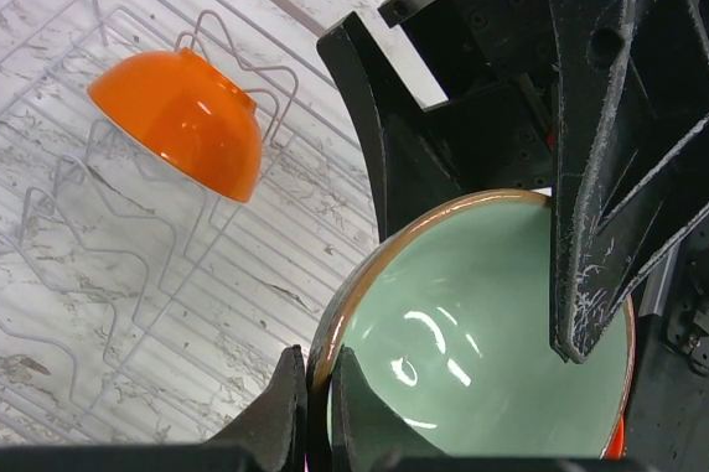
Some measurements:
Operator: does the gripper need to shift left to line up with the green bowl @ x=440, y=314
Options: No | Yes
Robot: No
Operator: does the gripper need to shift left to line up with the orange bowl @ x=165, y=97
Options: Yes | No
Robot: Yes
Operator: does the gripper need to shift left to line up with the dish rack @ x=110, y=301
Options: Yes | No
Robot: Yes
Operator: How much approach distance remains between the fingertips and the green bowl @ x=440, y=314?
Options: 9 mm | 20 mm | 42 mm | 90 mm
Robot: 20 mm
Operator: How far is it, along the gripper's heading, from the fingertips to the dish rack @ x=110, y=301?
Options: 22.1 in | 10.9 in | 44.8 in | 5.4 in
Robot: 5.4 in
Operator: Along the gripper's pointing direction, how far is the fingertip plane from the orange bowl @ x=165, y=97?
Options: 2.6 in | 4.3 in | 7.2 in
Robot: 7.2 in
